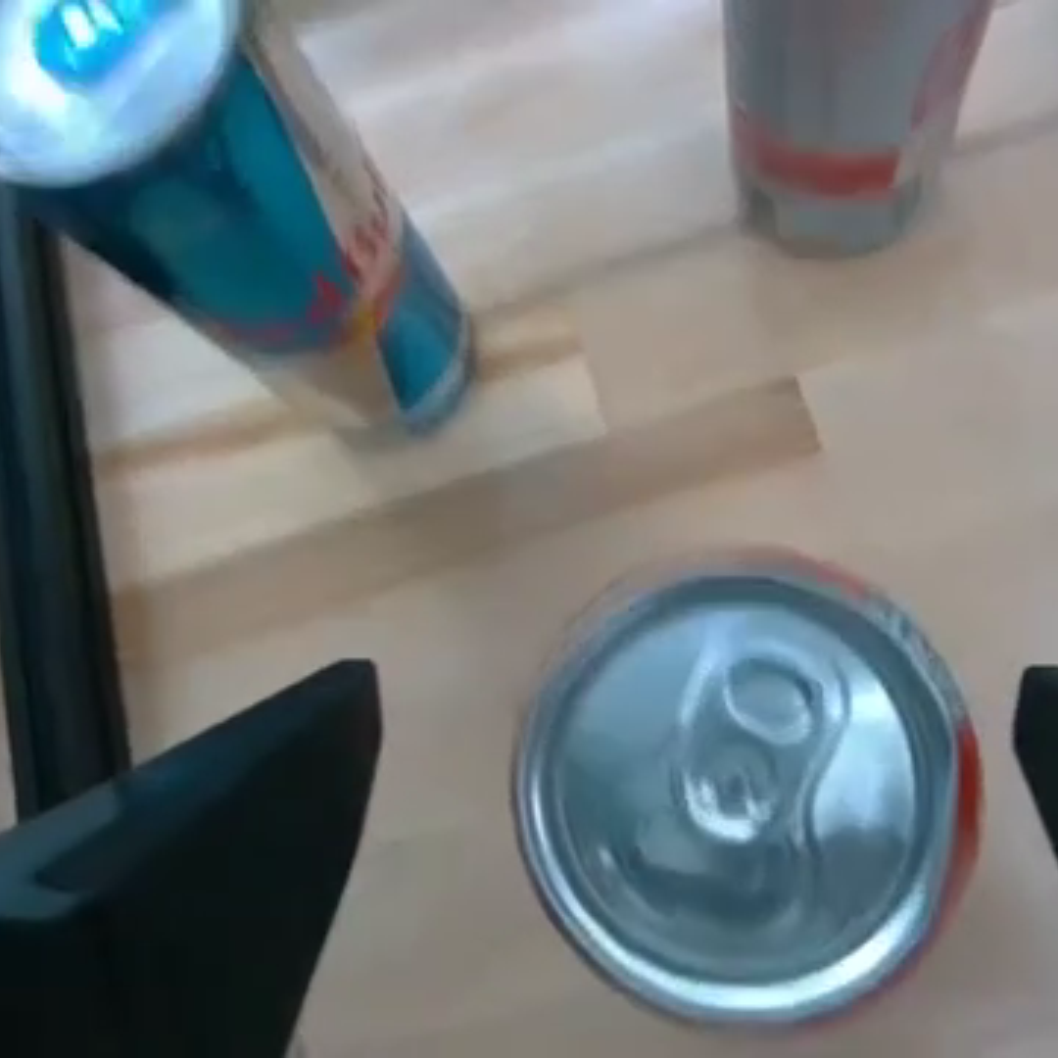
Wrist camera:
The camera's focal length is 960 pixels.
To pick up the silver-topped can at pixel (753, 780), how wide is it across (cm)? Leave out the unit.
Answer:
5.7
Could you estimate how far the silver-topped can at pixel (753, 780) is from the camera (cm)? Leave out the unit.
Answer:
12.2
Which one is closer up, the grey can at pixel (850, 69) or the blue Red Bull can at pixel (145, 107)?
Answer:
blue Red Bull can
